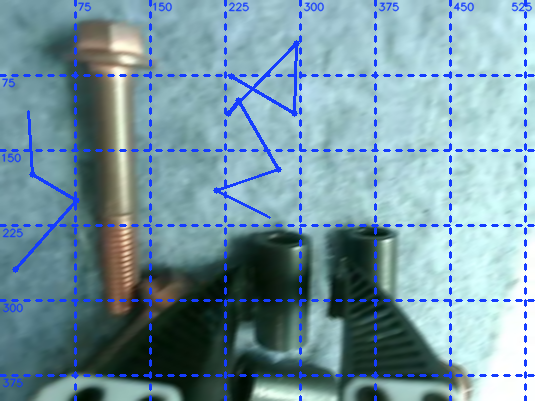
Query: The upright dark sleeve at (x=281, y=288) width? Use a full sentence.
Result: For the upright dark sleeve at (x=281, y=288), the width is 1.7 centimeters.
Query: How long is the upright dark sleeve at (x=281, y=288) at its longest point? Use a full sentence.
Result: At full length, the upright dark sleeve at (x=281, y=288) measures close to 3.7 centimeters.
